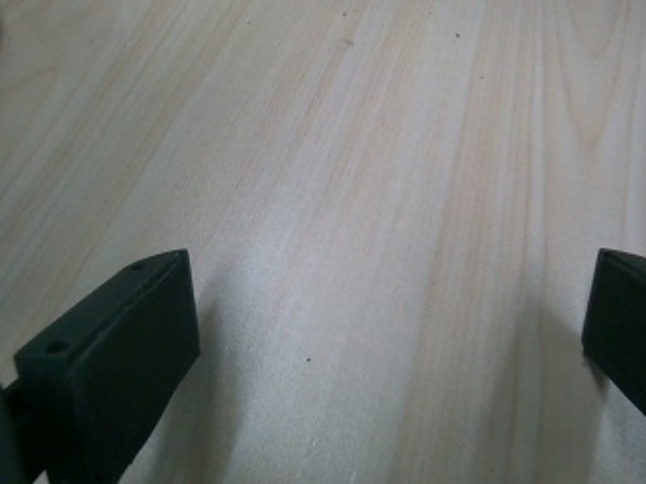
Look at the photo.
the point at (596, 329) camera range = 0.08m
sensor-to-point at (433, 378) distance = 0.09m
d(the point at (576, 178), the point at (433, 378)) = 0.07m
the point at (535, 240) to the point at (596, 329) straight line = 0.03m
the point at (535, 240) range from camera = 0.11m
the point at (39, 230) distance from the point at (299, 289) = 0.07m
